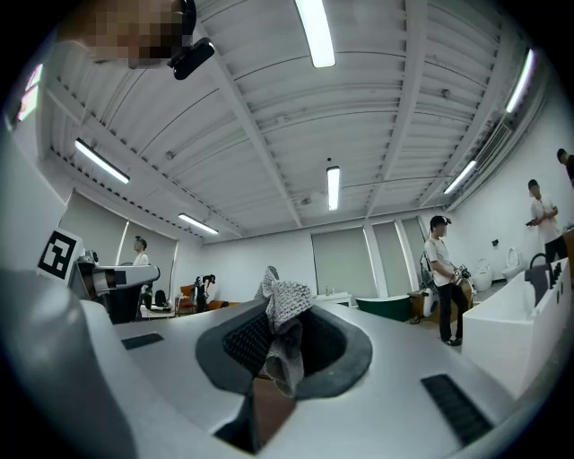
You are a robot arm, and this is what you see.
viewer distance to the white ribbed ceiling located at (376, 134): 148 cm.
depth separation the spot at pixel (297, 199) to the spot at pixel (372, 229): 49 cm.
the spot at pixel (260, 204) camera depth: 303 cm.
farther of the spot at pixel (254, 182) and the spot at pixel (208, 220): The spot at pixel (208, 220).
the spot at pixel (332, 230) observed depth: 375 cm.
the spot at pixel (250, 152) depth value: 176 cm.
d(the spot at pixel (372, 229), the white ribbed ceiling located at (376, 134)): 260 cm.
